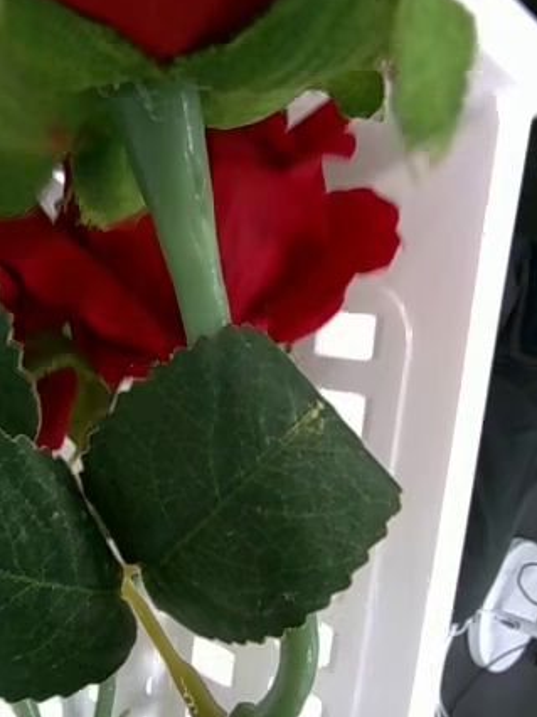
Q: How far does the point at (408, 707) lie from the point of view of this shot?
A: Somewhere near 7.4 inches.
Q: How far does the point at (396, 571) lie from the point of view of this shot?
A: Somewhere near 7.6 inches.
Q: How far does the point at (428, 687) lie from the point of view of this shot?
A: Somewhere near 7.6 inches.
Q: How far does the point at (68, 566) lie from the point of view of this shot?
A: Somewhere near 3.0 inches.
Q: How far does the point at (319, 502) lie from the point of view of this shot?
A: Somewhere near 2.9 inches.
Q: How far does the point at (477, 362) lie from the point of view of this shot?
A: Somewhere near 7.6 inches.
